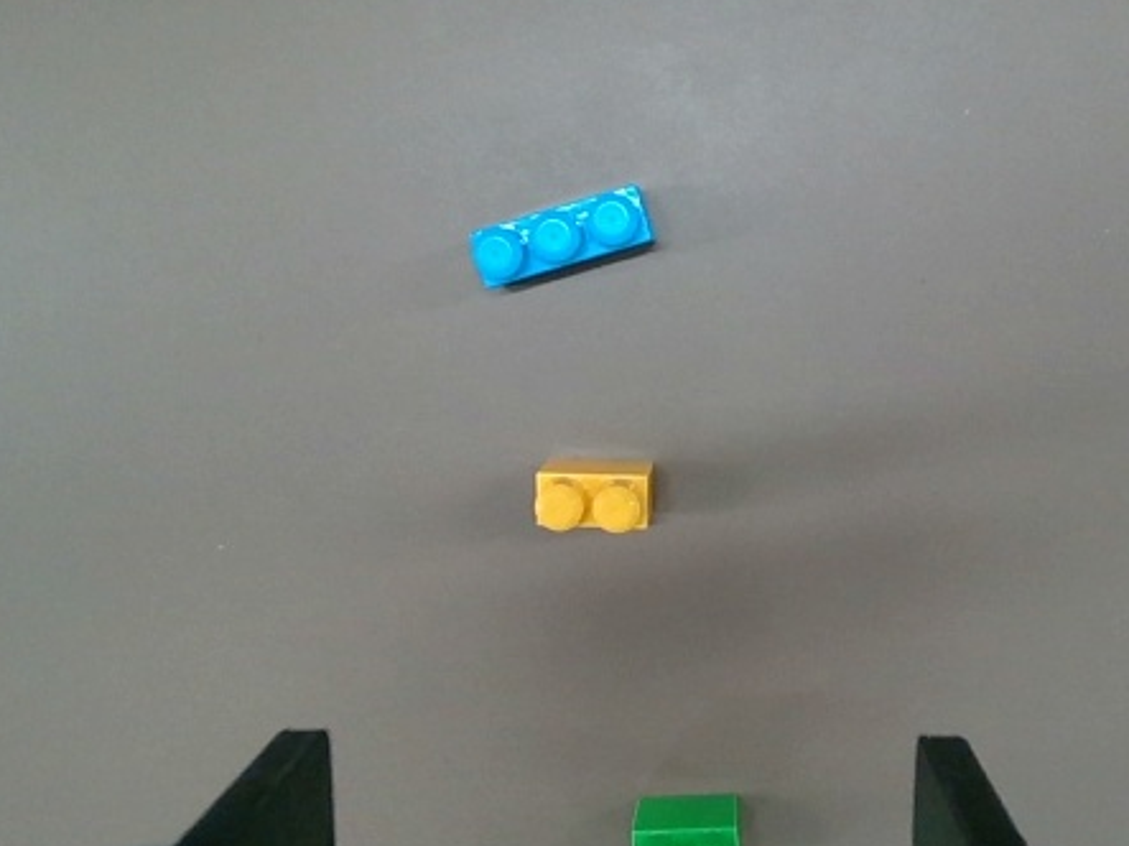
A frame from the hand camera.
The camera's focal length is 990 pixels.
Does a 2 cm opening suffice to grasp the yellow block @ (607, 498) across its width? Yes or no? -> no
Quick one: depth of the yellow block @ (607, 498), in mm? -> Depth: 542 mm.
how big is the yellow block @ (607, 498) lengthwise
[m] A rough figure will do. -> It's 0.06 m long.
